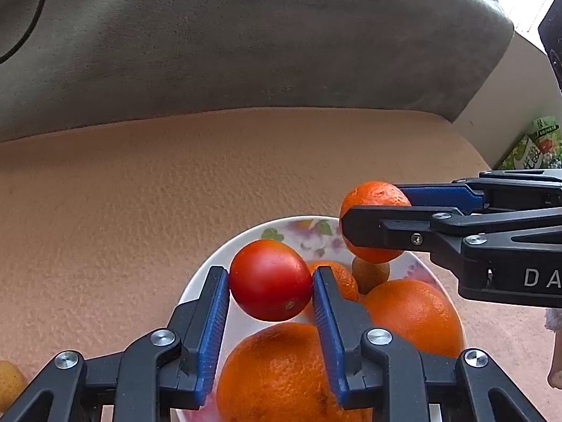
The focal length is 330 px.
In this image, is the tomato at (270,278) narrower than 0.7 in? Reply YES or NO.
NO

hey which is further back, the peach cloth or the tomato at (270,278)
the peach cloth

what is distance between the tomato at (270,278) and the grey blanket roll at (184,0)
about 6.8 in

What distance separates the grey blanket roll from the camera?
about 6.9 in

